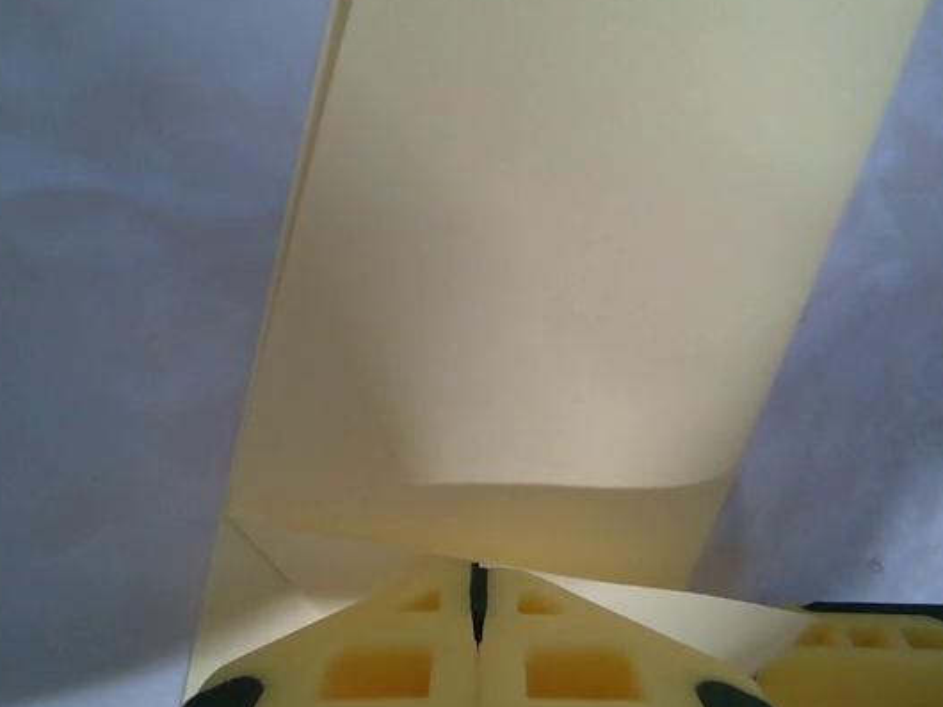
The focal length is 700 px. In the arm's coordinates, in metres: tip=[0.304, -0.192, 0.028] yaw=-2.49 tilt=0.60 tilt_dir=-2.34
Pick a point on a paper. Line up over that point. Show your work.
Paper: pixel (589, 129)
Where the gripper would land: (424, 547)
Gap right in the picture ≈ 0.026 m
Gap up in the picture ≈ 0.059 m
Picture right, in the arm's axes = (cos(yaw), sin(yaw)) = (cos(-2.49), sin(-2.49)) = (-0.795, -0.606)
Picture up, in the arm's axes = (-sin(yaw), cos(yaw)) = (0.606, -0.795)
Move = gap right × picture right + gap up × picture up = 0.026 × (-0.795, -0.606) + 0.059 × (0.606, -0.795) = (0.015, -0.063) m
Goal = tip + move = (0.304, -0.192) + (0.015, -0.063) = (0.319, -0.255) m
Length of the move = √(0.015² + (-0.063)²) = 0.065 m
Lined up already (within 0.02 m)? 0.065 ≥ 0.02, so no
